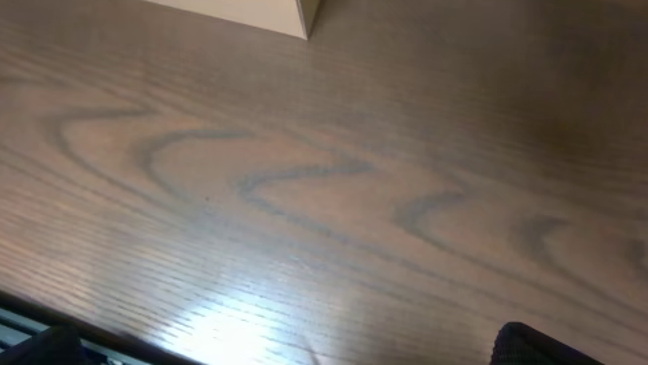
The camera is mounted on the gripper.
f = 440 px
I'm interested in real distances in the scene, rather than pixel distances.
Pixel (130,23) and pixel (521,293) are 16 inches apart.
The distance between the lens and pixel (521,293) is 14 inches.
Pixel (130,23) lies at roughly 15 inches from the camera.
